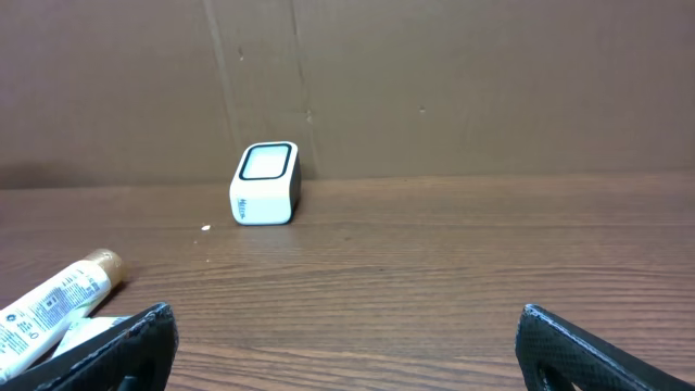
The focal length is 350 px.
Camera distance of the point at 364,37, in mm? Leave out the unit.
549

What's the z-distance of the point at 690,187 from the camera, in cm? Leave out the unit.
50.7

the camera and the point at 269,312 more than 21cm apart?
Yes.

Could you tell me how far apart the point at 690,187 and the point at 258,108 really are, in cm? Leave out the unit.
67.8

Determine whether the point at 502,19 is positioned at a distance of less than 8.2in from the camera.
No.

